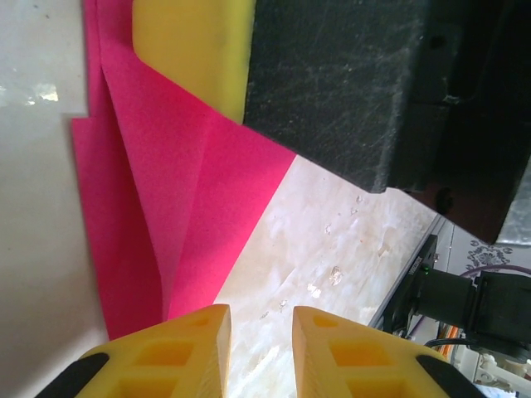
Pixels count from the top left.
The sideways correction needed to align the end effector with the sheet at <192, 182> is 2.4 centimetres to the left.
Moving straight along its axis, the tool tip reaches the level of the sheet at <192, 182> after 3.2 centimetres.
